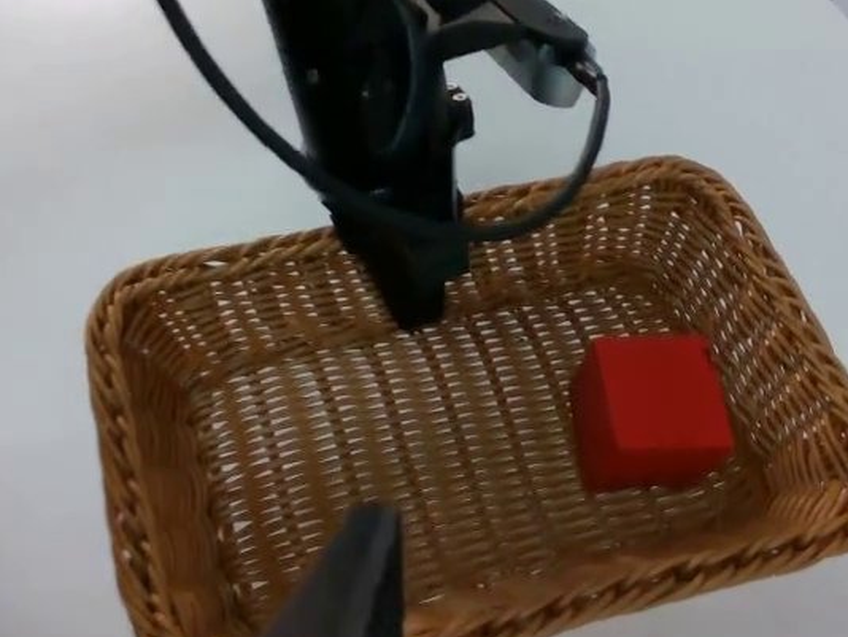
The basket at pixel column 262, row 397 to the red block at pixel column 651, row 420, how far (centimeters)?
19.8 centimetres
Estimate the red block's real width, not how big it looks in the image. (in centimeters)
7.6 centimetres
